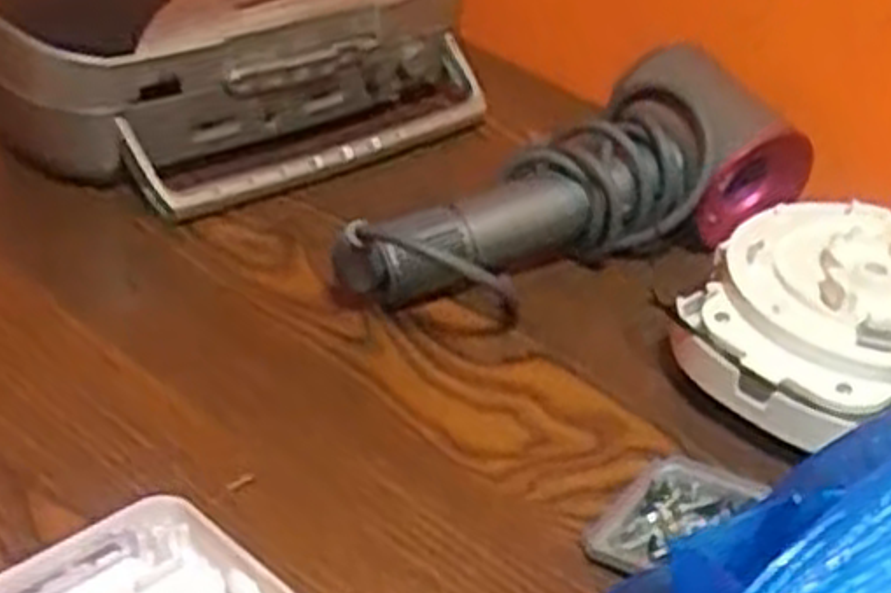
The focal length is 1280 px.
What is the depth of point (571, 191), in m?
0.61
